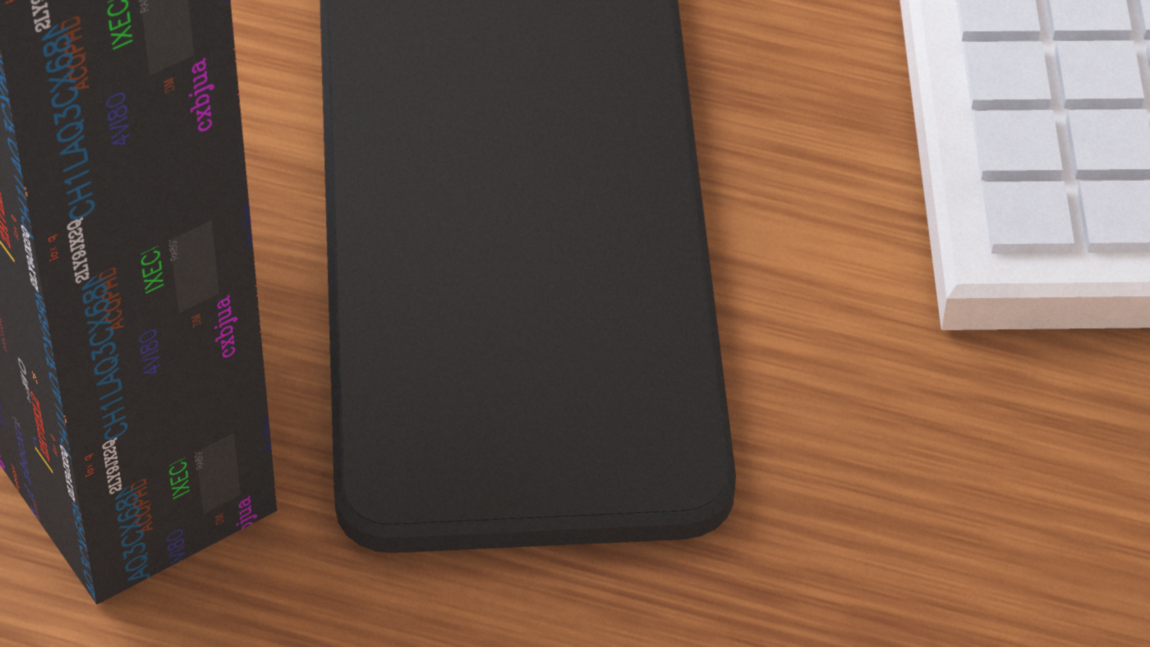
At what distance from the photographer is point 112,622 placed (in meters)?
0.604

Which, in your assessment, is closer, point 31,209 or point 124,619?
point 31,209

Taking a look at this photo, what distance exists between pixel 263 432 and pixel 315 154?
95 mm

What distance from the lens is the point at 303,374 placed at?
2.101ft

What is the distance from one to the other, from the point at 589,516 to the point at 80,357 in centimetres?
10.9

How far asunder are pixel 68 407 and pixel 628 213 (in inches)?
5.62

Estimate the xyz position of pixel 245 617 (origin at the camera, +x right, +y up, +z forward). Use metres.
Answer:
(-0.061, -0.054, 0.605)

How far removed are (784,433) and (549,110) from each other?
0.291 ft

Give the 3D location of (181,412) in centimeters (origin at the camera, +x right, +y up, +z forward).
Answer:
(-6.9, -1.6, 57.9)

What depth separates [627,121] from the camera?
26.45 inches

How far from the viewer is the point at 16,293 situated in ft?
1.803

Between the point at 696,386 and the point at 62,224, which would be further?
the point at 696,386

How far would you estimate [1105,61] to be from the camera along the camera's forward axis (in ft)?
2.207

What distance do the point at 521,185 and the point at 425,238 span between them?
0.077 feet

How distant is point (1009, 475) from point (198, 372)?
0.160 meters

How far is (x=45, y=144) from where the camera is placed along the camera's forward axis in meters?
0.508

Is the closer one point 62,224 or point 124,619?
point 62,224

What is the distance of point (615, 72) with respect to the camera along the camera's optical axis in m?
0.680

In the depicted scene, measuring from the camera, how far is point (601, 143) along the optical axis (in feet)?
2.192

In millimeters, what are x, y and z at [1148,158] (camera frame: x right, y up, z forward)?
(115, 33, 657)

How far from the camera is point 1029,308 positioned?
2.110 ft

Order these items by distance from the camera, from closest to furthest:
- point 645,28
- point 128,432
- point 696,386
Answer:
point 128,432 → point 696,386 → point 645,28

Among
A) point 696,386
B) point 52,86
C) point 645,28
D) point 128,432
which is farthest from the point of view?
point 645,28
